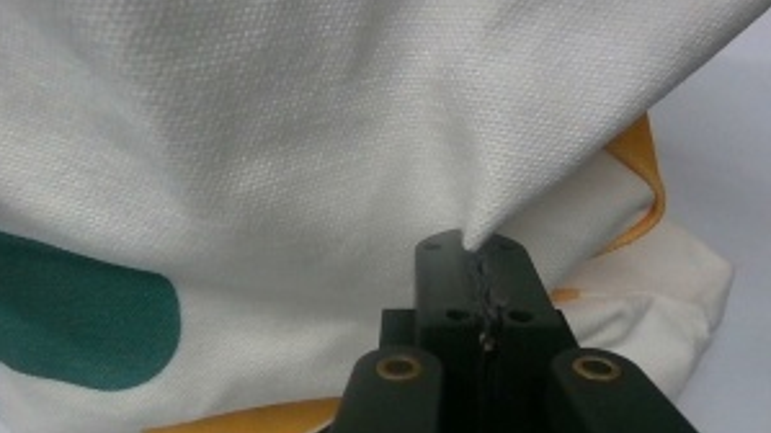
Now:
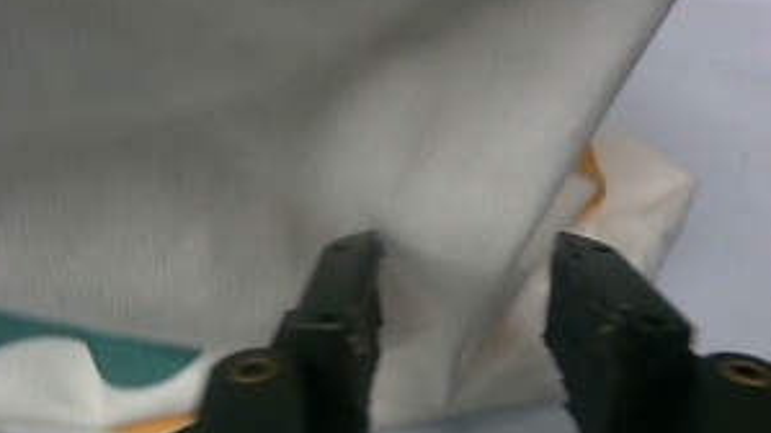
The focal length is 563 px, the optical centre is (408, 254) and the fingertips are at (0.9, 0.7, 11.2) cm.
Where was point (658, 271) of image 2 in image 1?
[693, 372]
